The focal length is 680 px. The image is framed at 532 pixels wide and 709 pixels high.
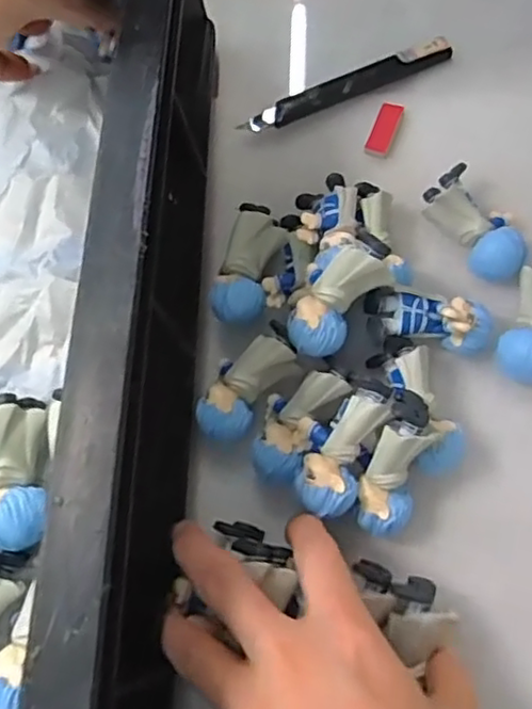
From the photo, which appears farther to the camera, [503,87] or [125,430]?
[503,87]

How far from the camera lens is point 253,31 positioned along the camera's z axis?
434mm

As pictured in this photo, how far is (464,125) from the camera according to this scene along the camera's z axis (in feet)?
1.263

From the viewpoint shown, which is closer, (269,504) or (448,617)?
(448,617)

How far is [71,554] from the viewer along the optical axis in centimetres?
21.2

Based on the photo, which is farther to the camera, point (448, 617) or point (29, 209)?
point (29, 209)

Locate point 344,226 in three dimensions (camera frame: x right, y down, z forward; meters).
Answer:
(0.039, -0.063, 0.326)

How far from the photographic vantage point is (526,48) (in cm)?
40.7

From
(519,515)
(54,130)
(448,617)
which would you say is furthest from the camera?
(54,130)

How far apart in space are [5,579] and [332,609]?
5.09 inches

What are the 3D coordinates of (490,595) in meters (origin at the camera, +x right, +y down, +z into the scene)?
(0.100, 0.106, 0.315)

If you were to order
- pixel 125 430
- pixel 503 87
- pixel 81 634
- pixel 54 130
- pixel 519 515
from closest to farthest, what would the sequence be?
pixel 81 634, pixel 125 430, pixel 519 515, pixel 54 130, pixel 503 87

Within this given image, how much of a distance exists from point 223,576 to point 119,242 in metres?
0.126

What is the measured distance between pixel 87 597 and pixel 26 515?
0.085 metres

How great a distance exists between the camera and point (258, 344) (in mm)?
324

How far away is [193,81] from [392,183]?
132 millimetres

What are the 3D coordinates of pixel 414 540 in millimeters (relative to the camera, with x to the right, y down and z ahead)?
(68, 83, 321)

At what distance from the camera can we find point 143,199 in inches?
9.64

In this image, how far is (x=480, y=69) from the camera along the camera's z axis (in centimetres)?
40.2

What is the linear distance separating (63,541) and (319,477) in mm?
118

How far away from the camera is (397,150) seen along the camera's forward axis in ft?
1.245

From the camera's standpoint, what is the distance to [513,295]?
1.148 ft

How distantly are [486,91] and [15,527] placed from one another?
1.133 ft
